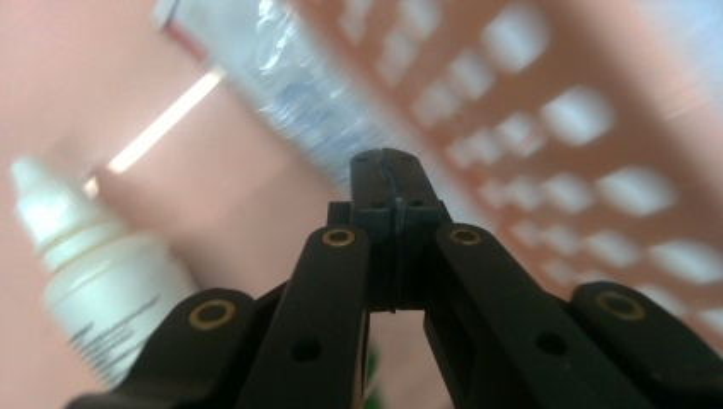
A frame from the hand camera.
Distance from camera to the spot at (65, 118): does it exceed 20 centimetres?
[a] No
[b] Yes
a
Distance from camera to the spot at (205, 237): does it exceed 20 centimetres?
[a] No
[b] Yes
a
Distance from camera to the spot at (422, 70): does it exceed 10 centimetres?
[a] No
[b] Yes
a
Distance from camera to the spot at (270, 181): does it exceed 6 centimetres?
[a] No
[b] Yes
b
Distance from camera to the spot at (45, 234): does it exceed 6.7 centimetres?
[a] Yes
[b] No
a
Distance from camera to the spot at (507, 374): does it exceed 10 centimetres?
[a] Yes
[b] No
b
